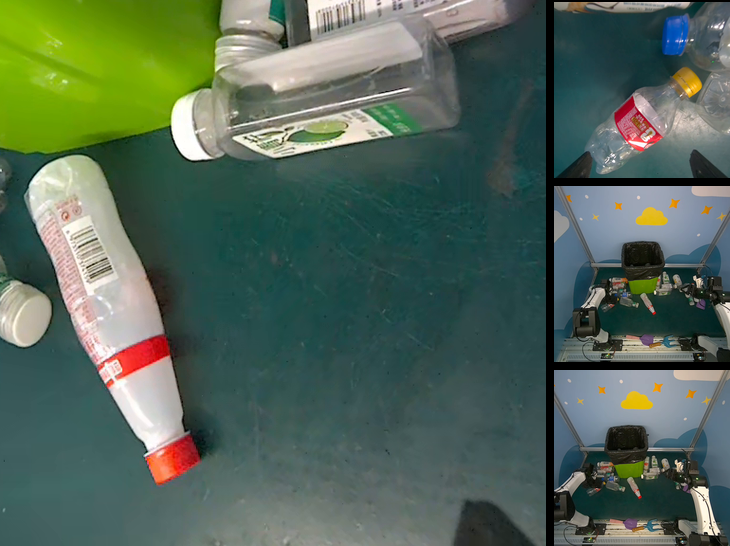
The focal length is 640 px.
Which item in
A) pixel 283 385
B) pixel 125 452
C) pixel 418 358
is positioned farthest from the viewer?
pixel 125 452

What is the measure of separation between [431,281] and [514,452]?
8.2cm

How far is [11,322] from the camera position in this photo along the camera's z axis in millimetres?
453

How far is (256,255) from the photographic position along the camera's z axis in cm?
40.5

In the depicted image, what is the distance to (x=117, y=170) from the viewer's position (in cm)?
46.5

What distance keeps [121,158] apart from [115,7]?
0.173 metres

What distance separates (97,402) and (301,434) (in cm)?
15.9

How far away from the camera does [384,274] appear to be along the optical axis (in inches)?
14.43

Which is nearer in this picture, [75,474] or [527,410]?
[527,410]

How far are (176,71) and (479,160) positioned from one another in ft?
0.574

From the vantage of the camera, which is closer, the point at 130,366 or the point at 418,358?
the point at 418,358

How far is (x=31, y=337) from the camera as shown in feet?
1.546

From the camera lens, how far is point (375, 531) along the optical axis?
363 millimetres

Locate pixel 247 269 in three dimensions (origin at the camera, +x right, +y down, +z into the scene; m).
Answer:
(-0.018, -0.005, 0.407)

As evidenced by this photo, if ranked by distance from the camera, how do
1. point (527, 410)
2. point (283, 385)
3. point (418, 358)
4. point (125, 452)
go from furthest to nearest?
point (125, 452) → point (283, 385) → point (418, 358) → point (527, 410)

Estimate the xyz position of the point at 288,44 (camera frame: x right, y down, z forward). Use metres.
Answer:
(0.008, -0.123, 0.355)

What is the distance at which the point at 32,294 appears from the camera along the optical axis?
0.463 meters

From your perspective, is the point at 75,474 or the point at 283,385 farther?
the point at 75,474

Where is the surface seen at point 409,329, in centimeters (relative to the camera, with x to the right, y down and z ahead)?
(7.0, 2.4, 35.9)

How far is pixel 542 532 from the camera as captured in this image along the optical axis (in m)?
0.328

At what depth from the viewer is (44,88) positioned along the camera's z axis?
350mm

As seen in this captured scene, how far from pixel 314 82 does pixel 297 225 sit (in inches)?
3.72

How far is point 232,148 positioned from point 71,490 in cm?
26.3
